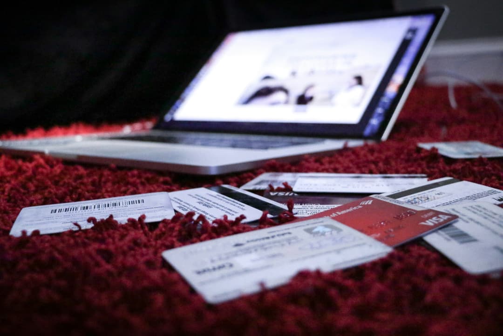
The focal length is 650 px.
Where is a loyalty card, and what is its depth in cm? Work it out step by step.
Pixel: (271, 258)
Opposite edges: (176, 270), (390, 248)
Apparent size = √((390 − 176)² + (270 − 248)²) = 215 px
True size ≈ 9.4 cm
Depth = focal length × true size / apparent size = 650 × 9.4 / 215 = 28.4 cm
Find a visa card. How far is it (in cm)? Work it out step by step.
Pixel: (388, 219)
Opposite edges: (305, 217), (456, 219)
Apparent size = √((456 − 305)² + (219 − 217)²) = 151 px
True size ≈ 7.2 cm
Depth = focal length × true size / apparent size = 650 × 7.2 / 151 = 31.0 cm
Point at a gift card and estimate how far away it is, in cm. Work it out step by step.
Pixel: (92, 208)
Opposite edges: (13, 223), (170, 202)
Apparent size = √((170 − 13)² + (223 − 202)²) = 158 px
True size ≈ 8.2 cm
Depth = focal length × true size / apparent size = 650 × 8.2 / 158 = 33.7 cm
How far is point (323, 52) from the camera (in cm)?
51.1
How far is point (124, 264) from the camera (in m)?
0.288
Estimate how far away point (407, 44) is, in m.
0.474
